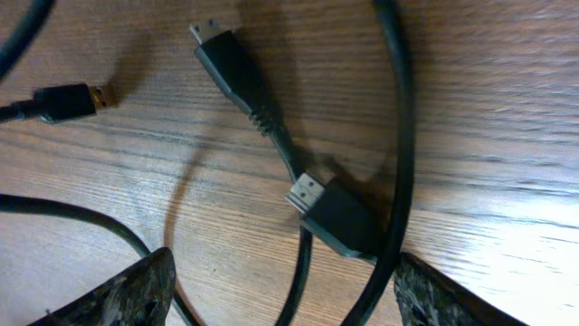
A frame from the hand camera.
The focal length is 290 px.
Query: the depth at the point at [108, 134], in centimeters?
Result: ~15.8 cm
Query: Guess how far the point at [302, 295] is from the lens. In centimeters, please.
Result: ~14.4 cm
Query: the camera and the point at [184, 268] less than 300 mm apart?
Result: yes
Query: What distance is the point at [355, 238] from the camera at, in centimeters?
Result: ~10.5 cm
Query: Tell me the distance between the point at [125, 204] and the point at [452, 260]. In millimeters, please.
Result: ~172 mm
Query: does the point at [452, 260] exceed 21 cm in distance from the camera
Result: no
